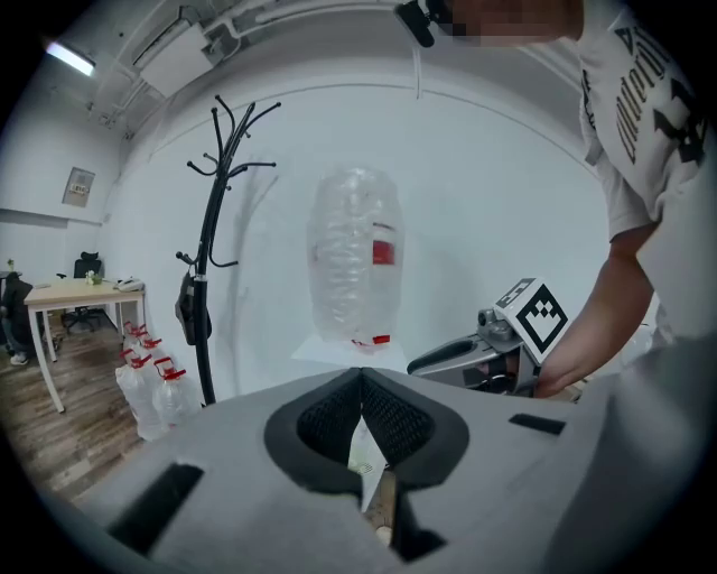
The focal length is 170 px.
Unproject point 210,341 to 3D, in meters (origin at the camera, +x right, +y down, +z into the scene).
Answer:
(-0.834, 0.307, 0.738)

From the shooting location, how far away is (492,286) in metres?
0.63

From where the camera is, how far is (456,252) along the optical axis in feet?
2.10

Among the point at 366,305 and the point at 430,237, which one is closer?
the point at 366,305

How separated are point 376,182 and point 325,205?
0.478ft

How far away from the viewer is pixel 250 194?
2.280 ft

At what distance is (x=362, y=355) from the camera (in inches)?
17.60

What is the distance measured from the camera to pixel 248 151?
693mm

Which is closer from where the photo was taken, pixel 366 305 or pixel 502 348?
pixel 502 348

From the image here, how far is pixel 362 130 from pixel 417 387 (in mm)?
992

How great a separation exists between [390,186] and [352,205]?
15.6cm

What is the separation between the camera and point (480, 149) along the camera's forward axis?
0.61 metres

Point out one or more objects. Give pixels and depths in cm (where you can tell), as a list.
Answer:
- large clear water bottle (355, 265)
- black coat stand (206, 257): 49.0 cm

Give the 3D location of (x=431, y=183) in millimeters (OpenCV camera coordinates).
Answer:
(315, -451, 638)

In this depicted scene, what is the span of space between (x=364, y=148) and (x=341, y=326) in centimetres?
77.6

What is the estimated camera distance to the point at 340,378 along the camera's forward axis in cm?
8.9

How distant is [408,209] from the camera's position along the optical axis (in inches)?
25.55
